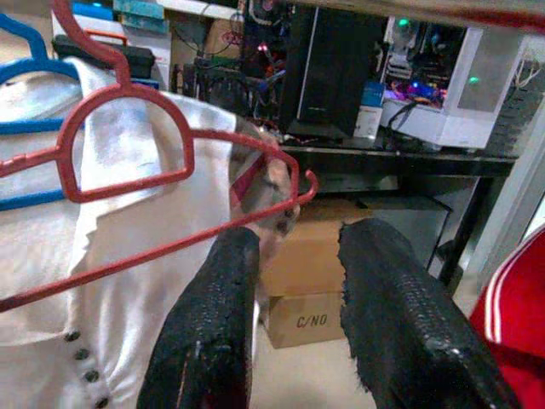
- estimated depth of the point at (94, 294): 256 mm
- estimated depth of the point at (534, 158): 1277 mm
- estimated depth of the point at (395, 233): 88 mm
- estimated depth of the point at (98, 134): 235 mm
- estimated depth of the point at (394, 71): 1246 mm
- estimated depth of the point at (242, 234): 94 mm
